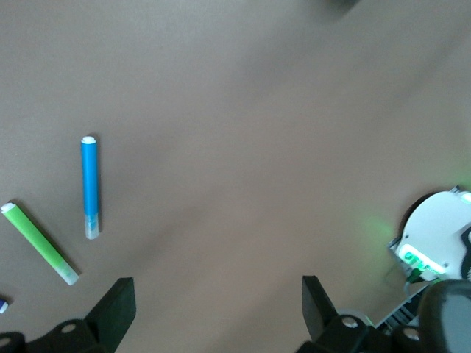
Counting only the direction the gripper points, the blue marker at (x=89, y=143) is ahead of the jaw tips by 16cm.
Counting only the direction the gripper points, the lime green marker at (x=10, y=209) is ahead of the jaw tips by 16cm.
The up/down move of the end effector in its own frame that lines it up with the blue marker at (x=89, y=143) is 8cm up.
